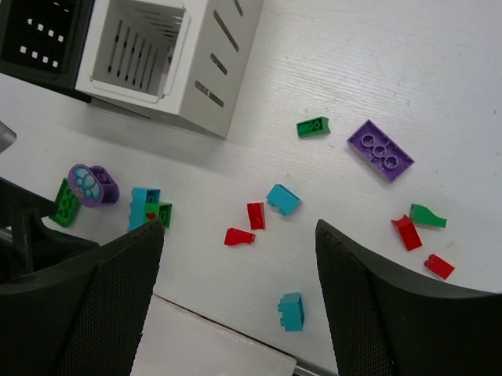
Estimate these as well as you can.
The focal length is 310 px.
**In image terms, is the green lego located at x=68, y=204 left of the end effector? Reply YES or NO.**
YES.

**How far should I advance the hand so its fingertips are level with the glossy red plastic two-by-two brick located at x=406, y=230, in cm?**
8.9

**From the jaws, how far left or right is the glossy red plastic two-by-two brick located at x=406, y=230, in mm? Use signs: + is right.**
167

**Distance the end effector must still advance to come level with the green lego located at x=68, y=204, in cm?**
17.2

